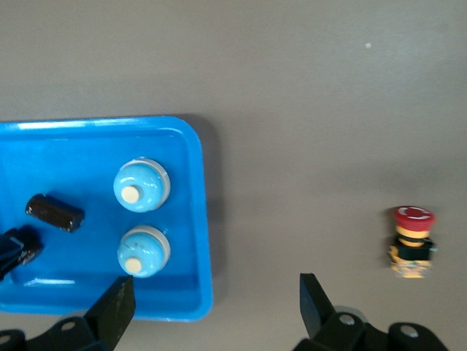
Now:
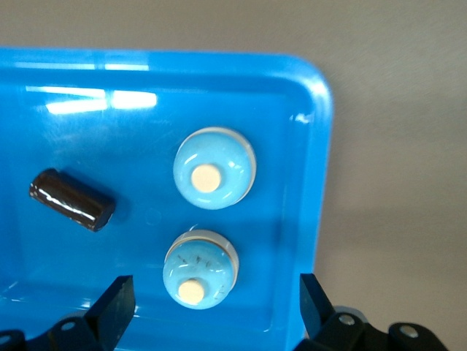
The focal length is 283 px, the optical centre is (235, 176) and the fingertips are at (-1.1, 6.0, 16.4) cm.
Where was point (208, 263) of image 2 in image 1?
[142, 246]
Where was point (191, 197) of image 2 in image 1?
[126, 206]
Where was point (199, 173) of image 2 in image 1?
[126, 192]
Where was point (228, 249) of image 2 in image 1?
[158, 236]
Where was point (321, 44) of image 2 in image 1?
[192, 101]
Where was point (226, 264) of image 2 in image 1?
[155, 245]
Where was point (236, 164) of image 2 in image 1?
[149, 183]
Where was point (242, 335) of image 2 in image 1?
[177, 294]
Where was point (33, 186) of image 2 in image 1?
[28, 206]
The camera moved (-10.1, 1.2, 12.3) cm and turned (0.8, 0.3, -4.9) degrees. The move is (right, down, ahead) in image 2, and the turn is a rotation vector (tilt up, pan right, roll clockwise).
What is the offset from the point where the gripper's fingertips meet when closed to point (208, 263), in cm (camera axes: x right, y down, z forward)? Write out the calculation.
Same point in image 1: (142, 246)
Lens distortion: small
With the camera's turn undone = (142, 246) rotated by (-0.8, -0.3, 4.9) degrees = (134, 242)
Disparity in x = 134 - 208 = -74 px
Pixels from centre = 134 - 235 = -101 px
Depth = (focal length * move right - pixels from centre * move ahead) / disparity = (283 * (-10.1) - (-101) * 12.3) / (-74) = (-2858.3 - (-1242.3)) / (-74) = -1616 / (-74) = 21.8 cm
Right of the camera = (x - centre x) * depth / focal length = (208 - 235) * 21.8 / 283 = -2.1 cm
Down from the camera = (y - centre y) * depth / focal length = (263 - 176) * 21.8 / 283 = 6.7 cm
Offset = (right, down, depth) - fingertips = (-2.1, 6.7, 21.8) - (-1.1, 6.0, 16.4) = (-1.0, 0.7, 5.4) cm
Is that point where the fingertips would close? no
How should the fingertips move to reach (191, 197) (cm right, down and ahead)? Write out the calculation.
Same point in image 1: (126, 206)
Lens distortion: small
With the camera's turn undone = (126, 206) rotated by (-0.8, -0.3, 4.9) degrees = (122, 201)
Disparity in x = 122 - 191 = -69 px
Pixels from centre = 122 - 235 = -113 px
Depth = (focal length * move right - pixels from centre * move ahead) / disparity = (283 * (-10.1) - (-113) * 12.3) / (-69) = (-2858.3 - (-1389.9)) / (-69) = -1468.4 / (-69) = 21.3 cm
Right of the camera = (x - centre x) * depth / focal length = (191 - 235) * 21.3 / 283 = -3.3 cm
Down from the camera = (y - centre y) * depth / focal length = (197 - 176) * 21.3 / 283 = 1.6 cm
Offset = (right, down, depth) - fingertips = (-3.3, 1.6, 21.3) - (-1.1, 6.0, 16.4) = (-2.2, -4.4, 4.9) cm
Is that point where the fingertips would close? no
